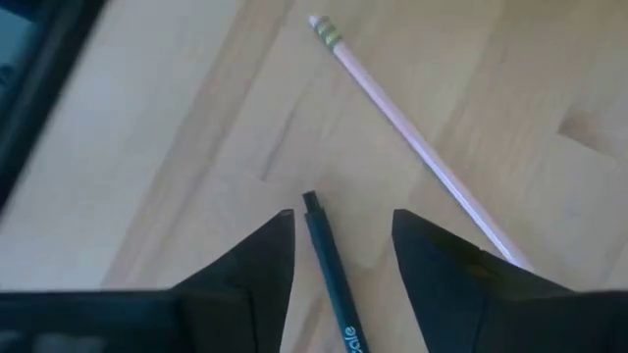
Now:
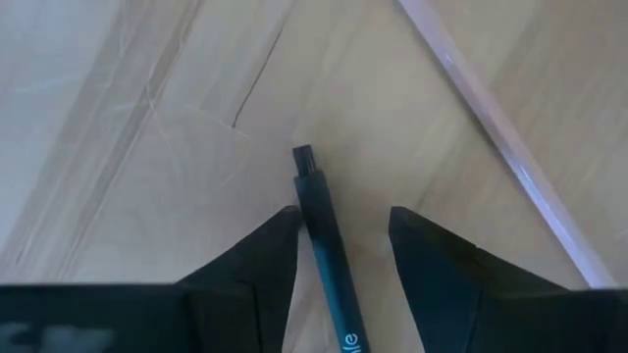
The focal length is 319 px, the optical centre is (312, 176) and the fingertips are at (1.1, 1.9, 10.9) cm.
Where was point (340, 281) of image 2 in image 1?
[340, 286]
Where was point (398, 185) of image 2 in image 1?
[379, 215]
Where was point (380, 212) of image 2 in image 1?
[367, 235]
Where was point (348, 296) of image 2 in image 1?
[347, 297]
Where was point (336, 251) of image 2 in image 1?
[335, 266]
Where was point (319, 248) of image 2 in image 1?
[324, 265]
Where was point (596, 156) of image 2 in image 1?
[519, 190]
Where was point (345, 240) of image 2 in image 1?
[342, 258]
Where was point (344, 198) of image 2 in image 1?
[340, 227]
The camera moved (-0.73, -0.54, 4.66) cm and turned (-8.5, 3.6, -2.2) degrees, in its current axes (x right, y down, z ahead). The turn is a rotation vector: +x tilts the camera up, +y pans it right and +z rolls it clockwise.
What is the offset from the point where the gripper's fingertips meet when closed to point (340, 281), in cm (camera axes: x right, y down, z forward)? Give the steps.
Match in image 1: (340, 286)
Lens distortion: small
Without the rotation = (340, 286) rotated by (8.5, -3.6, 2.2) degrees = (316, 236)
Shift in y = 236 - 281 = -45 px
Pixels from centre = 236 - 176 = 60 px
Depth = (focal length × move down - pixels from centre × move ahead) / shift = (319 × (-0.54) - 60 × 4.66) / (-45) = (-172.26 - 279.6) / (-45) = -451.86 / (-45) = 10.0 cm
Right of the camera = (x - centre x) × depth / focal length = (340 - 312) × 10.0 / 319 = 0.9 cm
Down from the camera = (y - centre y) × depth / focal length = (281 - 176) × 10.0 / 319 = 3.3 cm
Offset = (right, down, depth) - fingertips = (0.9, 3.3, 10.0) - (1.1, 1.9, 10.9) = (-0.2, 1.4, -0.9) cm
Is that point where the fingertips would close? maybe
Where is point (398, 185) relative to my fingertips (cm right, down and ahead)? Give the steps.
Match in image 1: (379, 215)
Lens distortion: small
Without the rotation = (379, 215) rotated by (8.5, -3.6, 2.2) degrees = (357, 169)
Shift in x = 357 - 398 = -41 px
Pixels from centre = 357 - 312 = 45 px
Depth = (focal length × move right - pixels from centre × move ahead) / shift = (319 × (-0.73) - 45 × 4.66) / (-41) = (-232.87 - 209.7) / (-41) = -442.57 / (-41) = 10.8 cm
Right of the camera = (x - centre x) × depth / focal length = (398 - 312) × 10.8 / 319 = 2.9 cm
Down from the camera = (y - centre y) × depth / focal length = (185 - 176) × 10.8 / 319 = 0.3 cm
Offset = (right, down, depth) - fingertips = (2.9, 0.3, 10.8) - (1.1, 1.9, 10.9) = (1.8, -1.6, -0.1) cm
Is that point where the fingertips would close? maybe
